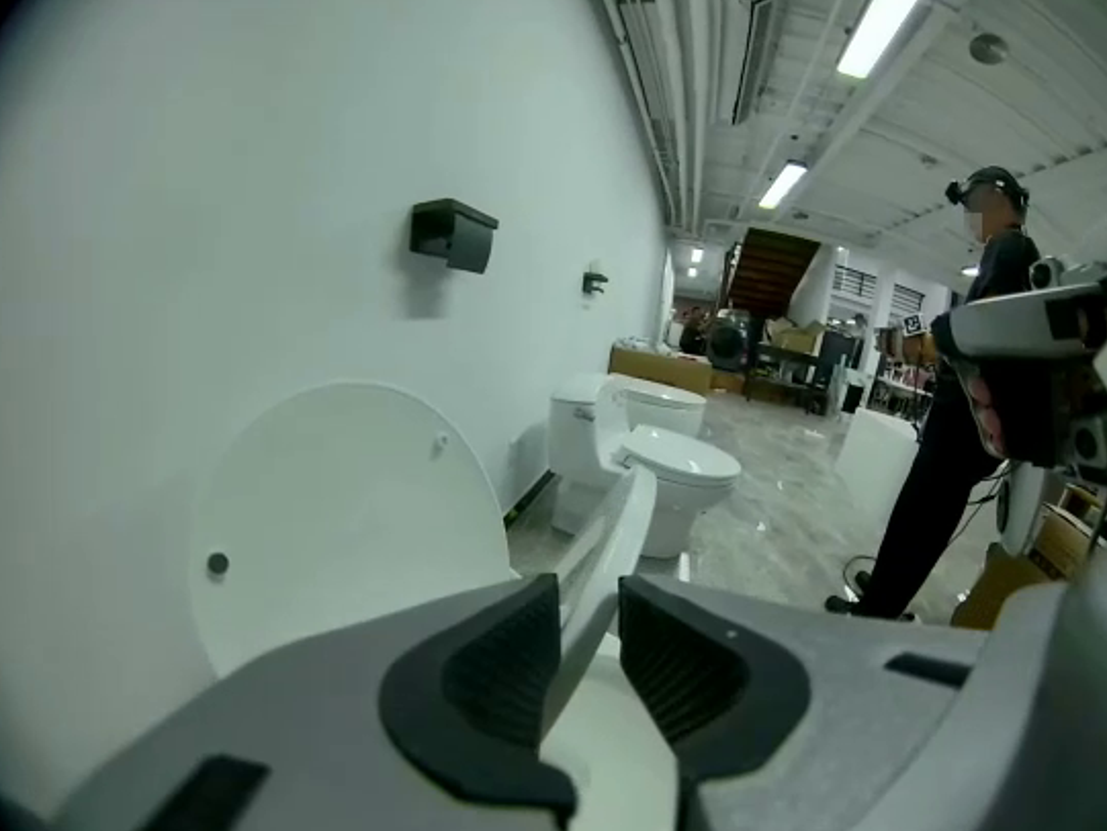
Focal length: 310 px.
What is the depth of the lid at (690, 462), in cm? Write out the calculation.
Actual size ≈ 42.2 cm
Edges: (623, 440), (735, 478)
Apparent size = sqrt((735 - 623)^2 + (478 - 440)^2) = 118 px
Distance = focal length * actual size / apparent size = 310 * 42.2 / 118 = 110.9 cm
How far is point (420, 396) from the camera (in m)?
0.644
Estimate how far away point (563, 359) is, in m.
1.414
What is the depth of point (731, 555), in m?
1.301
